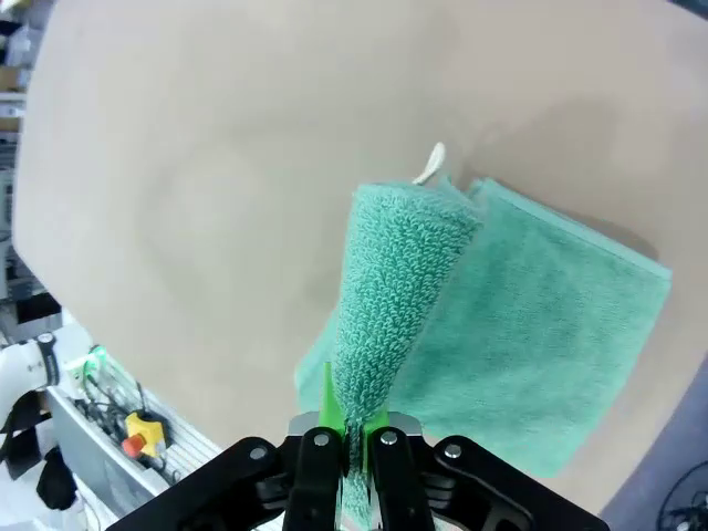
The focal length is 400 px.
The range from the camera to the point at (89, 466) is 35.5 inches.
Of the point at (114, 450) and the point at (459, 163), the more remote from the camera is the point at (114, 450).
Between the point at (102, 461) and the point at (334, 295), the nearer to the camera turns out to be the point at (334, 295).
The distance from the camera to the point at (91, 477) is 36.2 inches.
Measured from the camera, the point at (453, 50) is 10.8 inches away.
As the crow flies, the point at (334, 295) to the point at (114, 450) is 33.1 inches.
